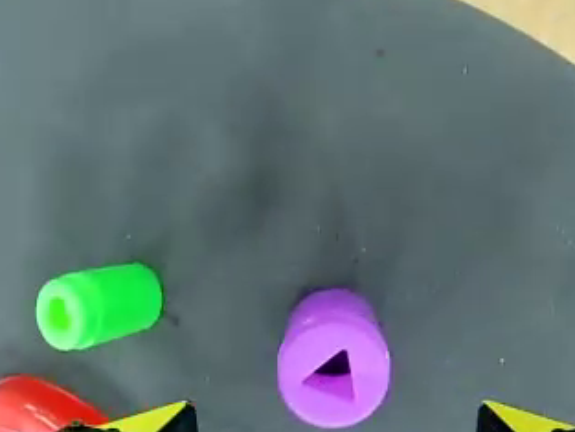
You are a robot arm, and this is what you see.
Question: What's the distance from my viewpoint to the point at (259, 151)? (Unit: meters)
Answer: The camera is 0.159 m from the point at (259, 151).

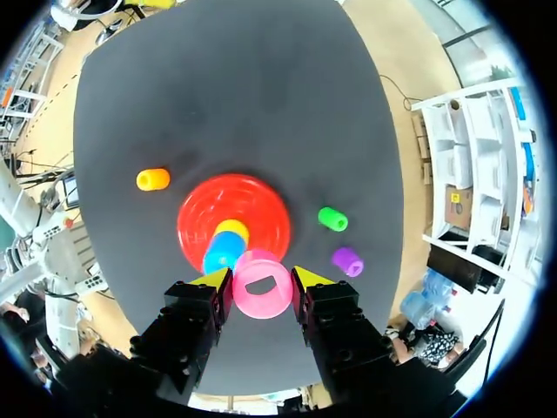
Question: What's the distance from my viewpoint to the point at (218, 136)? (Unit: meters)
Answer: The camera is 0.259 m from the point at (218, 136).

